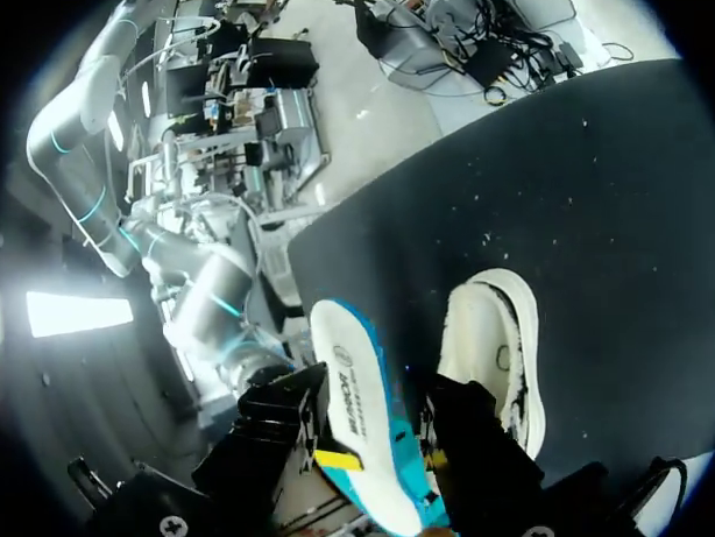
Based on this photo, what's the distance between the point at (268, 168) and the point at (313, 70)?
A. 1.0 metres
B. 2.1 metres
A
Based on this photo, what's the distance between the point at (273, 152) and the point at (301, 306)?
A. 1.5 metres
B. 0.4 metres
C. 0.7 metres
A
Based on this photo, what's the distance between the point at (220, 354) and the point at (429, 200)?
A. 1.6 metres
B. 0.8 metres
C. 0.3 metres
C
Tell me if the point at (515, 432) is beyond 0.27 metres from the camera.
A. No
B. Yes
A
